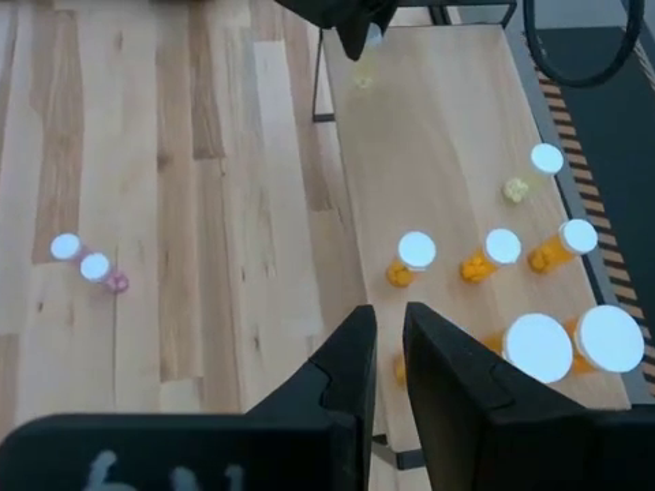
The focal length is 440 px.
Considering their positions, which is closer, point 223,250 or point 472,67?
point 472,67

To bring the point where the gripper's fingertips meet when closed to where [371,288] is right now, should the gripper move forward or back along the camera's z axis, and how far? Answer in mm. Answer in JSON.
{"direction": "forward", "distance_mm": 250}

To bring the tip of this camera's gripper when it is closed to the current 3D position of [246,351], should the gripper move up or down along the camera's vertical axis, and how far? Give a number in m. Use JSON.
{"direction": "down", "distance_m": 0.095}

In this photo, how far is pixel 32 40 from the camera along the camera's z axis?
602mm

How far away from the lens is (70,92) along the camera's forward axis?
578 mm

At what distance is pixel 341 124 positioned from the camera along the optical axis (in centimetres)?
41.2

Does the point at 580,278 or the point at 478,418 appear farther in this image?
the point at 580,278

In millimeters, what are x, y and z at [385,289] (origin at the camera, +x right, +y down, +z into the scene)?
(47, 36, 358)

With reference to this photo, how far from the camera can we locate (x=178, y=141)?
56.3cm

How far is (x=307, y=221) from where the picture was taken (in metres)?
0.536

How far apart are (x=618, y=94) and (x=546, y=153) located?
178.8cm

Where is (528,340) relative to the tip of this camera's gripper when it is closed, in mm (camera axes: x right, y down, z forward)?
(116, 43, 174)

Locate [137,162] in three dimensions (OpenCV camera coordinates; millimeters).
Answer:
(-232, -101, 549)

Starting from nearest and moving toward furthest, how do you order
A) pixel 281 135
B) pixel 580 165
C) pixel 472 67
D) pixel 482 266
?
pixel 482 266, pixel 472 67, pixel 281 135, pixel 580 165

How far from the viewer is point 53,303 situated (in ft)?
1.589

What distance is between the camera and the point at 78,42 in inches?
23.86

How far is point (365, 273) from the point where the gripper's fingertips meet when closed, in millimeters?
255

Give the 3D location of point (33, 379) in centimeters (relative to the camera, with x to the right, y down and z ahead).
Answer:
(-29.7, 13.6, 45.7)

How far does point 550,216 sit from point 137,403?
0.442 m

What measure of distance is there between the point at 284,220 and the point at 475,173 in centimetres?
23.2

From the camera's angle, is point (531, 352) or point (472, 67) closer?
point (531, 352)

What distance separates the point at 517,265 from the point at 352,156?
17.4 cm

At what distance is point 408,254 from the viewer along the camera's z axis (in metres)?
0.306

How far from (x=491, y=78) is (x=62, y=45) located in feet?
1.819

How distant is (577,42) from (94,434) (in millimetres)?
2297

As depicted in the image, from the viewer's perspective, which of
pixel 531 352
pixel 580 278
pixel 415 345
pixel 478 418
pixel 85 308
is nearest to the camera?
pixel 478 418

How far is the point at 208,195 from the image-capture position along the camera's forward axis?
54.0 centimetres
